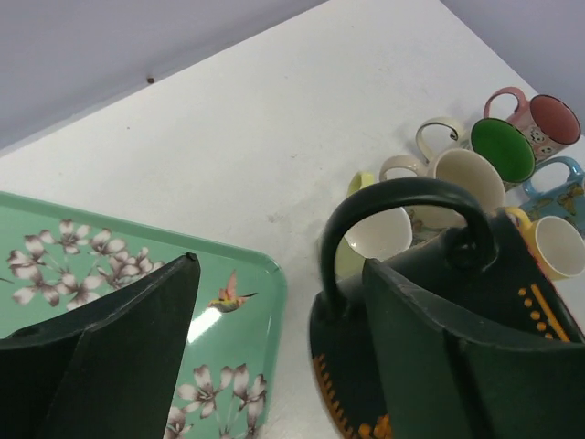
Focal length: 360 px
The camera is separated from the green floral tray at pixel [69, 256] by 392 mm.
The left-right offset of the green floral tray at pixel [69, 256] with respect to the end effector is 240 mm left.
